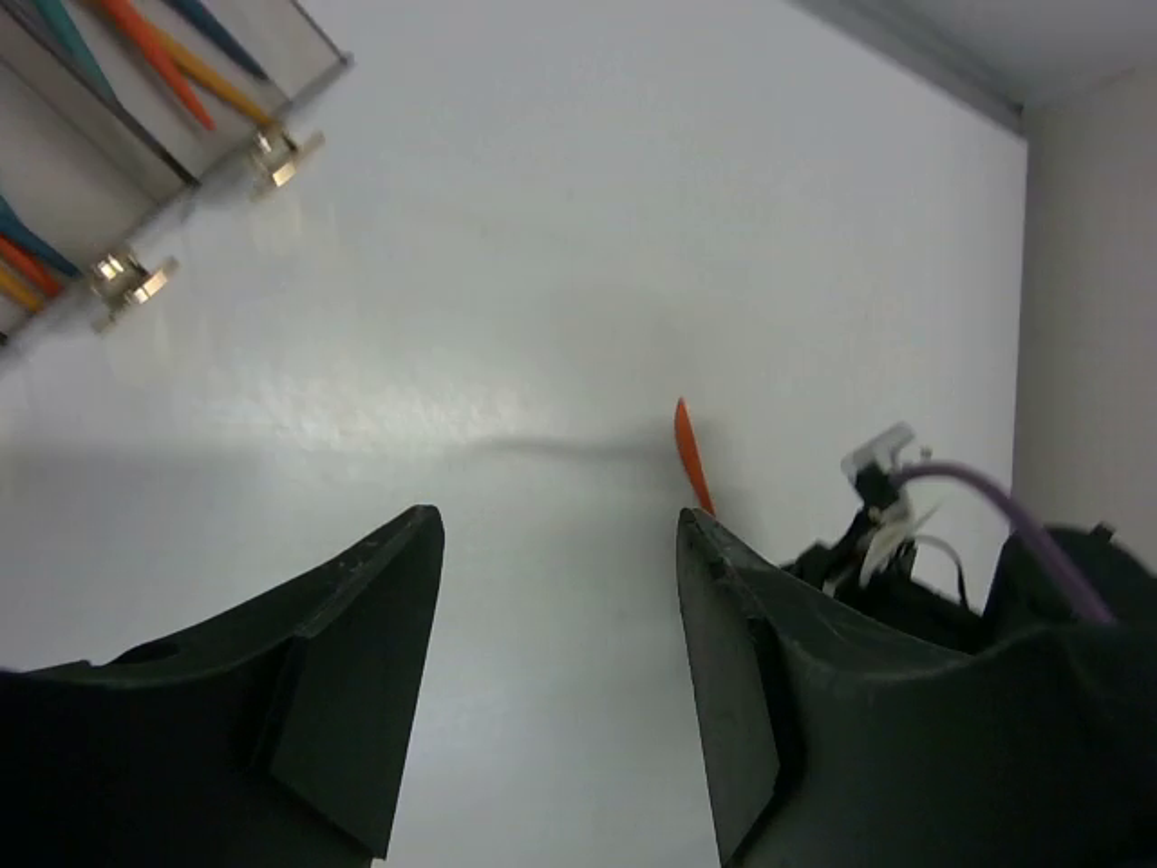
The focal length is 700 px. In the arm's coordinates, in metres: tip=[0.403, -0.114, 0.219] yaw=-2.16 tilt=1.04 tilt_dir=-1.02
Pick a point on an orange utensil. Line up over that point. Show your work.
Orange utensil: at (684, 434)
Going straight down, the gripper lands at: (298, 478)
Offset right in the picture ≈ 0.238 m
Offset up in the picture ≈ 0.022 m
Picture right, in the arm's axes = (cos(yaw), sin(yaw)) = (cos(-2.16), sin(-2.16)) = (-0.556, -0.831)
Picture up, in the arm's axes = (-sin(yaw), cos(yaw)) = (0.831, -0.556)
Move = offset right × picture right + offset up × picture up = 0.238 × (-0.556, -0.831) + 0.022 × (0.831, -0.556) = (-0.114, -0.210) m
New position = tip + move = (0.403, -0.114) + (-0.114, -0.210) = (0.289, -0.324) m
Length of the move = √((-0.114)² + (-0.210)²) = 0.239 m
Lined up before the move (within 0.02 m)? 0.239 ≥ 0.02, so no
